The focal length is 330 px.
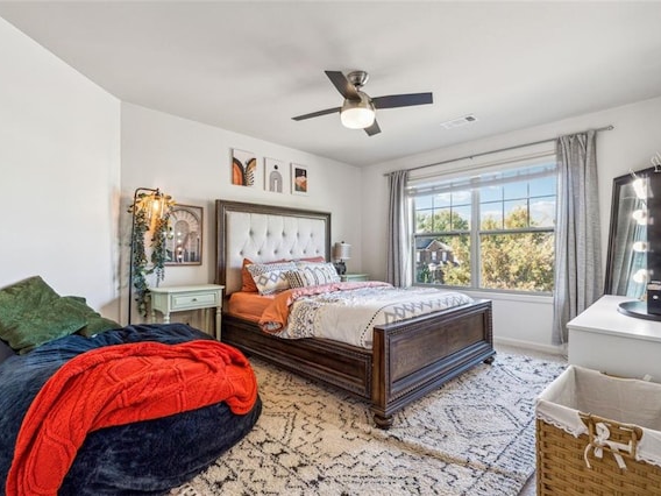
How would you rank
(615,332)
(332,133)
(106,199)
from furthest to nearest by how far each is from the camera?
(332,133), (106,199), (615,332)

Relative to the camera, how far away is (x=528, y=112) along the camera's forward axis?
354 cm

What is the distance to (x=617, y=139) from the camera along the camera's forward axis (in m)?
3.44

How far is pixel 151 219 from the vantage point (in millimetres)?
3220

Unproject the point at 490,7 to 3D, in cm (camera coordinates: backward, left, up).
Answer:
(-199, -97, 146)

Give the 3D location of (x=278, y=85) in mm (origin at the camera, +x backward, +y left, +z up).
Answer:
(-2905, 461, 1447)

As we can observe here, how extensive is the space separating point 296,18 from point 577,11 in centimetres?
175

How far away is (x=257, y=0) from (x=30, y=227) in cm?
219

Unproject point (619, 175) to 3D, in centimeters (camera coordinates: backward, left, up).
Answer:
(-339, -299, 75)

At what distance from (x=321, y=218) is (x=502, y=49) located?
10.2 ft

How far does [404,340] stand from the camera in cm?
237

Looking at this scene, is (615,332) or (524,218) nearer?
(615,332)

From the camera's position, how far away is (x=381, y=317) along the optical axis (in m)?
2.36

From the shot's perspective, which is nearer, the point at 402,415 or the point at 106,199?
the point at 402,415

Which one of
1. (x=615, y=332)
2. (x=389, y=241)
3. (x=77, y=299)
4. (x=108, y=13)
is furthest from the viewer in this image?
(x=389, y=241)

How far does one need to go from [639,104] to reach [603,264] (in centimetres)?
165

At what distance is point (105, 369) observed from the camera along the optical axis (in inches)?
59.4

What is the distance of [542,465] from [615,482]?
23 cm

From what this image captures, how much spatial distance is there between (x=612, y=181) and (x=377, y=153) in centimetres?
282

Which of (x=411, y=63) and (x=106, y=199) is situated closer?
(x=411, y=63)

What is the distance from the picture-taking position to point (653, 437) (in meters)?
1.07

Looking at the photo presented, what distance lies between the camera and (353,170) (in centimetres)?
571

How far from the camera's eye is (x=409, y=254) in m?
5.06
